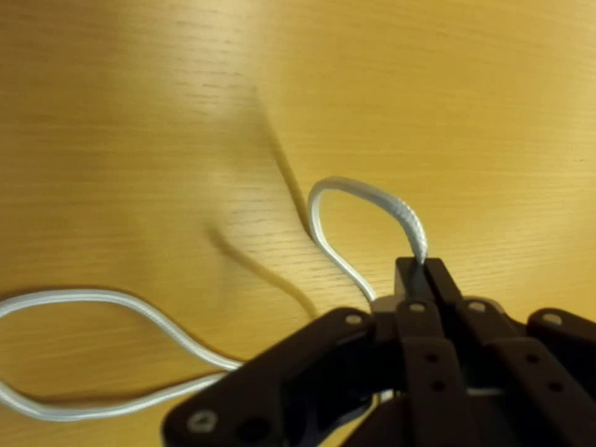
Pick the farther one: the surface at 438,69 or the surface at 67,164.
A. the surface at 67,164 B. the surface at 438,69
B. the surface at 438,69

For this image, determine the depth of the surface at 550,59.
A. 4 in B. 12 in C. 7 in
B. 12 in

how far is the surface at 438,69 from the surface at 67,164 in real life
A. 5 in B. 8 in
B. 8 in

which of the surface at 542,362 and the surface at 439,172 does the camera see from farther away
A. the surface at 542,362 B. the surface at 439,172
B. the surface at 439,172

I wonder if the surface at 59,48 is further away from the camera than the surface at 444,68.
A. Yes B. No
B. No

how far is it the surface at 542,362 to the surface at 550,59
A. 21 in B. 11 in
B. 11 in

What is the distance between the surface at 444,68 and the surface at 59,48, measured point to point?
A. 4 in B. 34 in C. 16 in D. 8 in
D. 8 in

